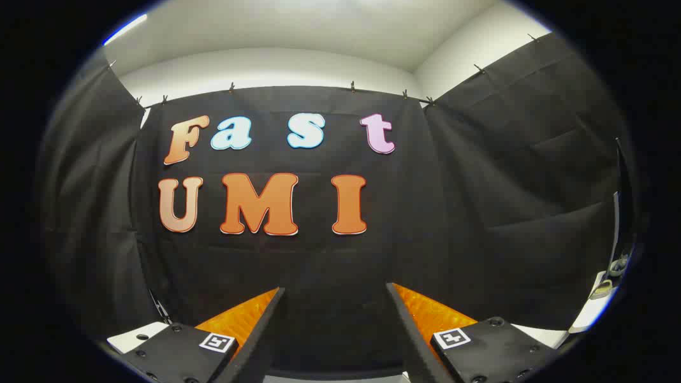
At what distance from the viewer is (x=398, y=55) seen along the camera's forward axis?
1.972 metres

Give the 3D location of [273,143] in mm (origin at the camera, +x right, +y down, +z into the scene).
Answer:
(-363, -303, 1073)

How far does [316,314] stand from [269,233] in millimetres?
520

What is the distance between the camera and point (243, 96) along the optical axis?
3.804 feet

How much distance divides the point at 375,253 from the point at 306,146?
0.737 m

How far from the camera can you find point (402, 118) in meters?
1.286

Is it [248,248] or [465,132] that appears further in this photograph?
[465,132]

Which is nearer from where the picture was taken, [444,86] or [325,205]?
[325,205]

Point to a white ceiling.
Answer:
[305,18]

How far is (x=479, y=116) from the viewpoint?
3.146 ft

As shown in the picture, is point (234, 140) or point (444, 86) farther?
point (444, 86)

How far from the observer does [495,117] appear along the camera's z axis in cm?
85.4

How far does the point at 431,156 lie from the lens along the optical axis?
1.190 meters

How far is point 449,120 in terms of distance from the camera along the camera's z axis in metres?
1.184

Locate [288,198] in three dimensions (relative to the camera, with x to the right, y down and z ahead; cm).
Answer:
(-25.2, 3.7, 99.3)

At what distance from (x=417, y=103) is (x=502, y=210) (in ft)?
3.398

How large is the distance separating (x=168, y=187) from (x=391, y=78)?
8.083ft

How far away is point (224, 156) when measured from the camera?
1003 millimetres
